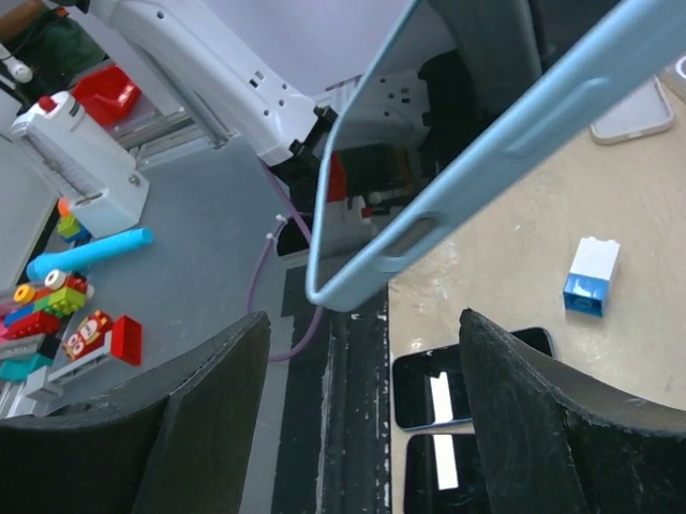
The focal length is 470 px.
To line up with the phone at pixel x=428, y=377, the gripper must shift right.
The gap from the gripper tips to the blue block at pixel x=585, y=289 is around 30 cm.
The axial distance from the jaws to the phone at pixel x=428, y=377 is 13 cm.
